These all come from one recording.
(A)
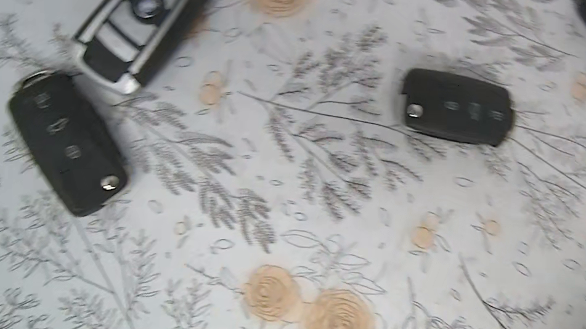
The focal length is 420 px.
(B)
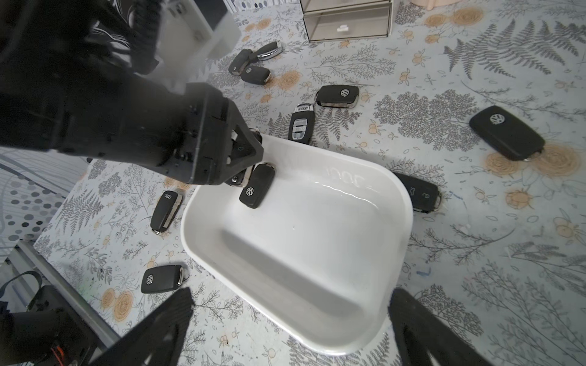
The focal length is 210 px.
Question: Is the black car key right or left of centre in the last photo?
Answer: right

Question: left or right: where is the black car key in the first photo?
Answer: right

